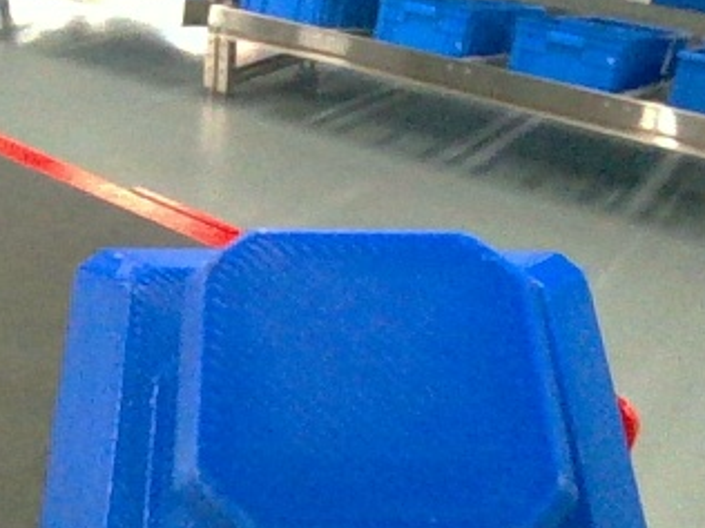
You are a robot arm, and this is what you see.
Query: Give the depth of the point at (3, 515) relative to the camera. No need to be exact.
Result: Close to 37 centimeters.
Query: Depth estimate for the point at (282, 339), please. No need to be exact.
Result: Roughly 7 centimeters from the viewpoint.
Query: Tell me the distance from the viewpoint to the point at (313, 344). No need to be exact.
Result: About 7 centimeters.
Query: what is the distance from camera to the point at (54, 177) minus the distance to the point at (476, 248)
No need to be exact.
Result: Just about 63 centimeters.
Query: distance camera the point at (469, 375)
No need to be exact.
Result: The depth is 7 centimeters.
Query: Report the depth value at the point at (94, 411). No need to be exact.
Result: 7 centimeters or so.
